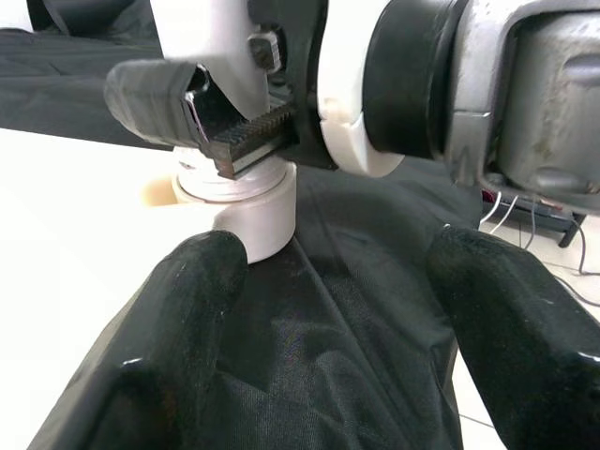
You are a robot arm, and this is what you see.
In this picture, how far from the camera is the surface at (501, 405)? Use millimeters. Just the number.
Answer:
68
If I'm looking through this camera, how far away is the surface at (342, 80)? Use millimeters. Just the number.
Answer:
91
please estimate depth for the surface at (512, 141)
Use millimeters. Just the number.
Answer:
84
Can you measure the surface at (501, 405) to the surface at (223, 310)? Use millimeters. Just the number.
Answer:
56
I'd like to know the distance between the surface at (512, 141) and the surface at (201, 356). Use millimeters. Just the number.
Answer:
77
I'm wondering how far the surface at (342, 80) is from the surface at (507, 45). Use millimeters. Just the number.
Answer:
35
What depth would a depth sensor at the camera report for the surface at (223, 310)? Use millimeters. Just the number.
Answer:
83
camera to the surface at (201, 356) distance pls
Use millimeters. Just the number.
Answer:
65
